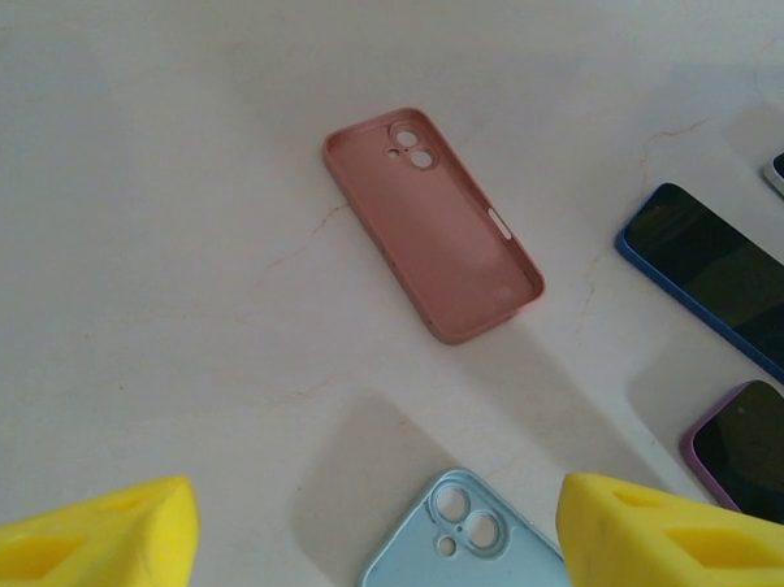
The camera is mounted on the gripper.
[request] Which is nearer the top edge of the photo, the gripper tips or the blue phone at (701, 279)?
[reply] the blue phone at (701, 279)
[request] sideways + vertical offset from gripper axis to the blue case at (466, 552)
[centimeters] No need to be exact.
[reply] 4 centimeters right, then 13 centimeters down
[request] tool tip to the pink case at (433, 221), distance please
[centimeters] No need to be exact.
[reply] 23 centimeters
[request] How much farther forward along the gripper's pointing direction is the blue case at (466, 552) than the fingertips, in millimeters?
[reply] 90 millimeters
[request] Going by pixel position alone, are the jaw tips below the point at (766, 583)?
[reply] no
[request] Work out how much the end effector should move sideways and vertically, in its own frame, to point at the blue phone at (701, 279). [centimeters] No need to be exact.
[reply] 20 centimeters right, then 4 centimeters down
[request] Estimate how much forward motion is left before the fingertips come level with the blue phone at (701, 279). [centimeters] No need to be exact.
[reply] 22 centimeters
